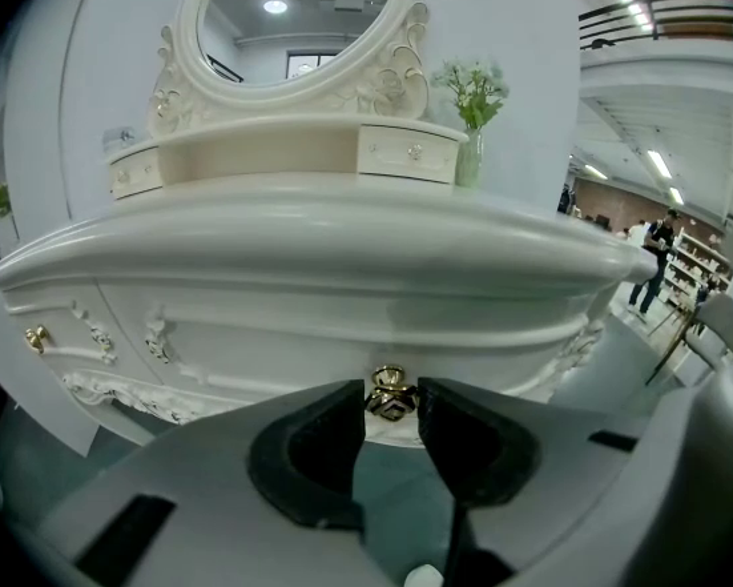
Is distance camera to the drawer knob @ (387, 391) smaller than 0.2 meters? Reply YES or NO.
YES
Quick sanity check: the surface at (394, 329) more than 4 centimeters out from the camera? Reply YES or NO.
YES
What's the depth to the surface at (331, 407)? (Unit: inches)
3 inches
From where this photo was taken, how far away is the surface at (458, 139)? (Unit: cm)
26 centimeters
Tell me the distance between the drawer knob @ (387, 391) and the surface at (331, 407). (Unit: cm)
4 centimeters
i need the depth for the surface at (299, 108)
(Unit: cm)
31 centimeters
